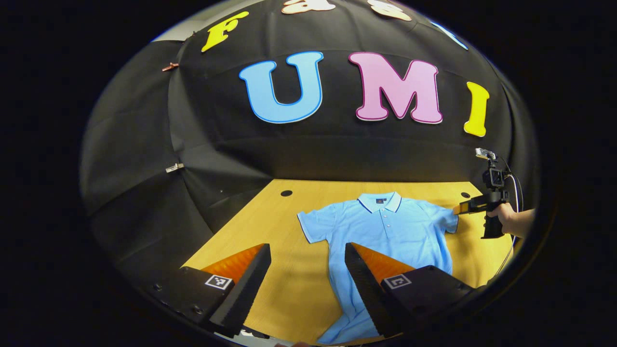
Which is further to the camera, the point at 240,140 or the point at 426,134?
the point at 240,140

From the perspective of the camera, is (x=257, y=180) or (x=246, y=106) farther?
(x=257, y=180)

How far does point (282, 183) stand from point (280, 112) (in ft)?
1.22

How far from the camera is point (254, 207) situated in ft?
1.85

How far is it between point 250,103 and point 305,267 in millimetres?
656

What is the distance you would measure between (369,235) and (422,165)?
40.6 cm

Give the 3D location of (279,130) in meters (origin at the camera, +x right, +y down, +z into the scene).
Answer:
(-0.110, -0.204, 0.577)

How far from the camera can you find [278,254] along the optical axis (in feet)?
1.14

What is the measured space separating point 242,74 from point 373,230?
0.80 metres

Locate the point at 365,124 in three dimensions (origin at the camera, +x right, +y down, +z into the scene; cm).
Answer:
(20.2, -20.7, 49.0)

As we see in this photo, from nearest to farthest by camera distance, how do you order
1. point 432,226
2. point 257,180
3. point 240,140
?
point 432,226 → point 240,140 → point 257,180

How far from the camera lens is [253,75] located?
0.46m

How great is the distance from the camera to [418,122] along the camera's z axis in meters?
0.42

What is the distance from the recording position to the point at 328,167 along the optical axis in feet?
2.13

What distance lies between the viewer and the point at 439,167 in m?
0.48

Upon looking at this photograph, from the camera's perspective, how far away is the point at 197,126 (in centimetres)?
59.1

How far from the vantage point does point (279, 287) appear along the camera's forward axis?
0.25m
